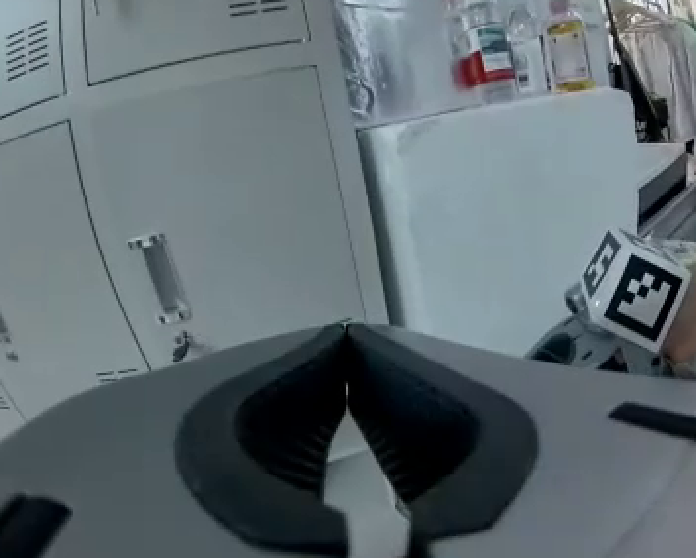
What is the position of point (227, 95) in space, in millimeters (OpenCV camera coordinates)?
(-125, -180, 245)

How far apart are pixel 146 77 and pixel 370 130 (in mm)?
255

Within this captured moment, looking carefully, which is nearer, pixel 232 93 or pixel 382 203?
pixel 232 93

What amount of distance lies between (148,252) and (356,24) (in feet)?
1.313

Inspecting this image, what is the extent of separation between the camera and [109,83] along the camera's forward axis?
0.204 metres

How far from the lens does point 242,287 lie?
13.02 inches

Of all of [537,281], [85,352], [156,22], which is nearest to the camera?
[156,22]

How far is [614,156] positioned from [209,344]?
662mm

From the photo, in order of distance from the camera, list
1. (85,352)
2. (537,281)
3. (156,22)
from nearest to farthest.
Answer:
(156,22) → (85,352) → (537,281)

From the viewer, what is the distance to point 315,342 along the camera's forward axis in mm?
99

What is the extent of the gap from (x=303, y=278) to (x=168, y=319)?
0.166 meters

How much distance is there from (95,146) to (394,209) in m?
0.333

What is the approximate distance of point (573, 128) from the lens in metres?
0.324

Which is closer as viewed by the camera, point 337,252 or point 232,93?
point 232,93

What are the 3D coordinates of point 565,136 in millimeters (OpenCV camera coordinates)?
(306, -177, 324)

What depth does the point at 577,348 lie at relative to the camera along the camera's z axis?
0.230 metres

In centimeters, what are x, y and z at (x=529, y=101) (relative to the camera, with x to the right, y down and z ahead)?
(23.9, -21.2, 29.7)

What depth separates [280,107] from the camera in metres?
0.265

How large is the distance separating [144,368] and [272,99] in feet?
1.179

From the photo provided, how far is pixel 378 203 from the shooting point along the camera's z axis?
0.344 meters

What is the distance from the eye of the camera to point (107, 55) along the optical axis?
0.191 metres

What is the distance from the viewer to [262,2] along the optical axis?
0.214 meters

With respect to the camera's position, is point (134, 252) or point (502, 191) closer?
point (134, 252)
